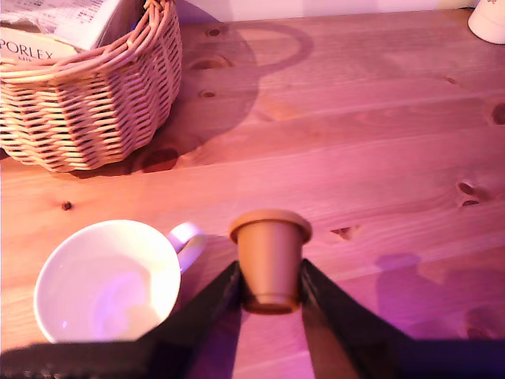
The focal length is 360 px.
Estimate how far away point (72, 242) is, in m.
0.23
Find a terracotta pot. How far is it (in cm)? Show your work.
Location: (269, 256)
Edges: (271, 209), (271, 313)
Span in the image = 313 − 209 = 104 px
Actual span ≈ 3.3 cm
Depth = focal length × actual span / span in the image = 360 × 3.3 / 104 = 11.4 cm
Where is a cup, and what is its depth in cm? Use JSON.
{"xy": [110, 290], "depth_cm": 27.8}
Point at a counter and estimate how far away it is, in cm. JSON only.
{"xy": [379, 158], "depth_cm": 38.6}
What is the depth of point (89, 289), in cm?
26.1
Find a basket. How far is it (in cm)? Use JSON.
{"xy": [87, 103], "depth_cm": 26.6}
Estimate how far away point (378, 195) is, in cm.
36.0
